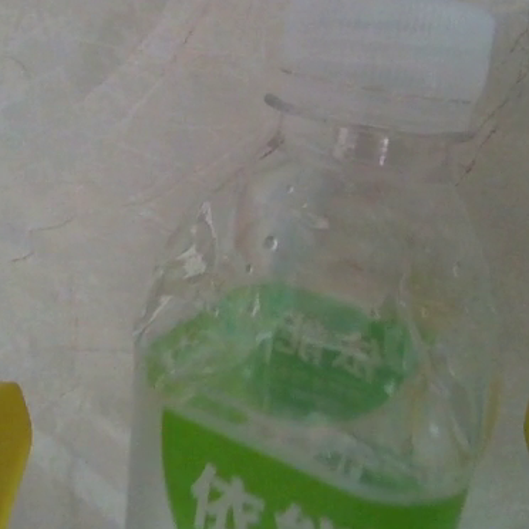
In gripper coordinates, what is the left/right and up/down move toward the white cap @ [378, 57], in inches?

It's 0.9 inches right and 1.9 inches up.

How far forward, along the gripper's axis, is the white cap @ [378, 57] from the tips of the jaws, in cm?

Roughly 5.0 centimeters ahead of the tips.

